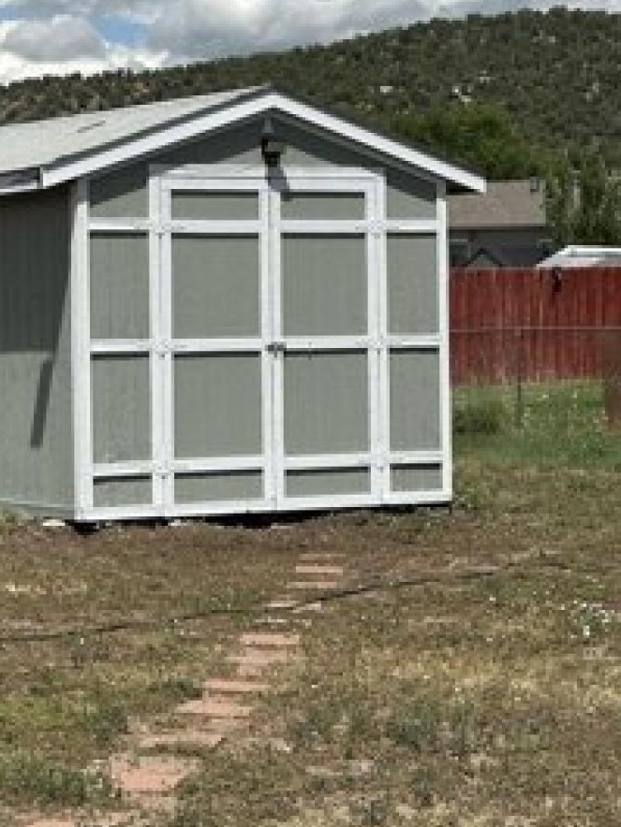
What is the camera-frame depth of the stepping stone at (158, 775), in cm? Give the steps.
Edge pixels: (110, 773), (193, 770)
Actual size across the line of sight ≈ 31.1 cm
Size in pixels = √((193 - 110)² + (773 - 770)²) = 83 px
Focal length ≈ 2410 px
Depth = focal length · actual size / size in pixels = 2410 · 31.1 / 83 = 903.0 cm
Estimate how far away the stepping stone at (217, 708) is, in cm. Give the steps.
Edge pixels: (179, 706), (249, 710)
Actual size across the line of sight ≈ 30.3 cm
Size in pixels = √((249 - 179)² + (710 - 706)²) = 70 px
Depth = focal length · actual size / size in pixels = 2410 · 30.3 / 70 = 1043.2 cm
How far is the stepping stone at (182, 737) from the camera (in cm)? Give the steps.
Edge pixels: (139, 739), (223, 738)
Actual size across the line of sight ≈ 33.8 cm
Size in pixels = √((223 - 139)² + (739 - 738)²) = 84 px
Depth = focal length · actual size / size in pixels = 2410 · 33.8 / 84 = 969.7 cm
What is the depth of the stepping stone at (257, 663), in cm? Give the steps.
Edge pixels: (232, 664), (288, 659)
Actual size across the line of sight ≈ 26.8 cm
Size in pixels = √((288 - 232)² + (664 - 659)²) = 56 px
Depth = focal length · actual size / size in pixels = 2410 · 26.8 / 56 = 1153.4 cm
